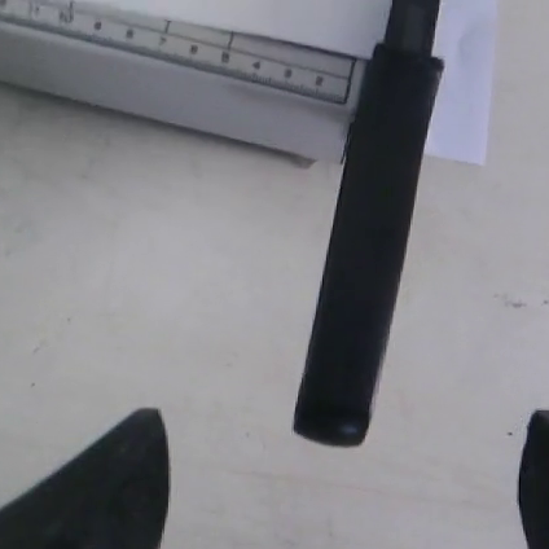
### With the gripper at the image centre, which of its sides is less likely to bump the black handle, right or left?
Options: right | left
left

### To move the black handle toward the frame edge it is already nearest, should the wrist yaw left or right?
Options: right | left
left

